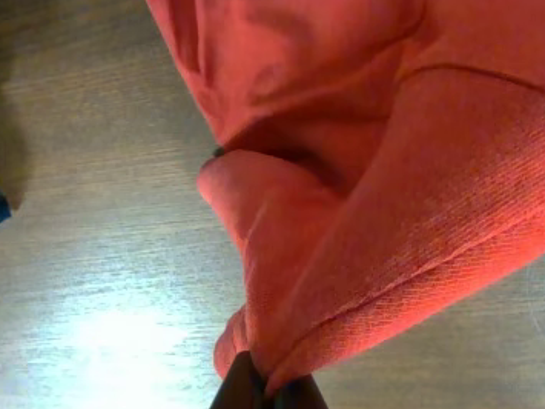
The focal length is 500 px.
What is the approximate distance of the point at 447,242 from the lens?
118 millimetres

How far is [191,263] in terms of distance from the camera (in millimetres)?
288

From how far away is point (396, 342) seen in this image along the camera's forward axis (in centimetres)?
27.6

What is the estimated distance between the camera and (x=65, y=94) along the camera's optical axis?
0.27 metres

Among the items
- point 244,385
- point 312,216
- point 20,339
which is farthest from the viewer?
point 20,339

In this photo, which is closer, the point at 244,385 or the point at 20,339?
the point at 244,385

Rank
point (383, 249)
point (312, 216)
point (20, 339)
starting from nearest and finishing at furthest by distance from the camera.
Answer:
1. point (383, 249)
2. point (312, 216)
3. point (20, 339)

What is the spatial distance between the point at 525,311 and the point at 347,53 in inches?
6.25

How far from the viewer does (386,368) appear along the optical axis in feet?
0.93

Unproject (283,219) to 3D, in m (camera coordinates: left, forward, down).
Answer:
(-0.004, 0.178, 0.005)

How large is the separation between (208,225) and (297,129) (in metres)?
0.08

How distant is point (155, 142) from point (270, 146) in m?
0.07

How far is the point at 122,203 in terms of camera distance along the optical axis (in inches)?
11.18

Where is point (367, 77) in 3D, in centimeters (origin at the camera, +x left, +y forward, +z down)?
(-4.2, 21.8, -5.6)

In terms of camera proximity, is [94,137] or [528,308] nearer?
[528,308]

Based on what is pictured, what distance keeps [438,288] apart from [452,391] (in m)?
0.19

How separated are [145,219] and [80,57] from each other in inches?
3.65

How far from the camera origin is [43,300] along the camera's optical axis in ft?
1.05

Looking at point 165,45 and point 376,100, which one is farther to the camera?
point 165,45

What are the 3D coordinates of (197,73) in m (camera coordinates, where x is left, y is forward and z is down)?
(0.036, 0.239, -0.063)

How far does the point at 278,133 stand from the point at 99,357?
0.20m

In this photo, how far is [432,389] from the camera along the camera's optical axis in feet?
0.92

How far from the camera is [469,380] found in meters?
0.27
